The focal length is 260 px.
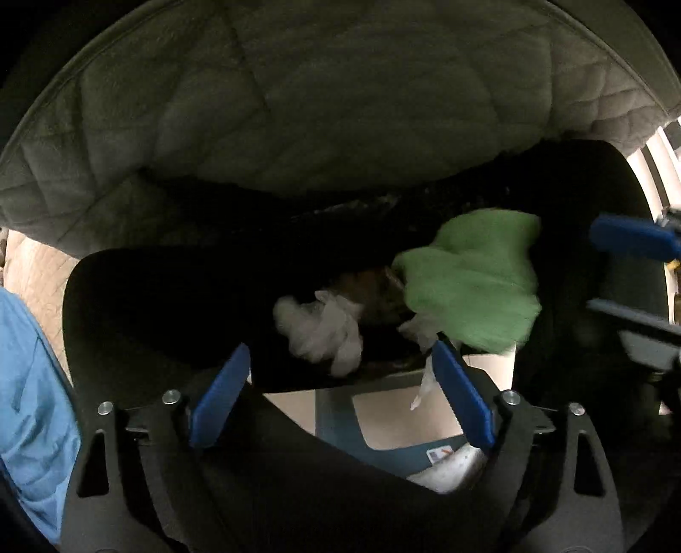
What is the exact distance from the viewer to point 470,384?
78 mm

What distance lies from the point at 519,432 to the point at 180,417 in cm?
9.9

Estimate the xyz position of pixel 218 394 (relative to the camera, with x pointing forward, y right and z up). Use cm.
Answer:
(8.1, -4.5, -4.3)

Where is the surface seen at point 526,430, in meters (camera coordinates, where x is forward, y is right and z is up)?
(0.051, 0.052, -0.044)

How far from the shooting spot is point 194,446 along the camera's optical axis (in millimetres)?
53

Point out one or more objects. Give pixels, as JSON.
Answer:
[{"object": "table cover", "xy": [340, 106]}, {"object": "blue garment", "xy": [30, 403]}, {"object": "crumpled white paper", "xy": [318, 332]}, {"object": "teal box", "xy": [384, 425]}, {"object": "black trash bag", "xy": [170, 307]}, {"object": "green cloth", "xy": [472, 281]}]

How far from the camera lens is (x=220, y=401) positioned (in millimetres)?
81

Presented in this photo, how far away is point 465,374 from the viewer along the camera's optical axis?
85 mm

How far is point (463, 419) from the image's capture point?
7.5 centimetres

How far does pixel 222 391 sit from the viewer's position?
0.085 metres

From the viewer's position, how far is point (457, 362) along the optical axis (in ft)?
0.309

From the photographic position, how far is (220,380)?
0.282 feet
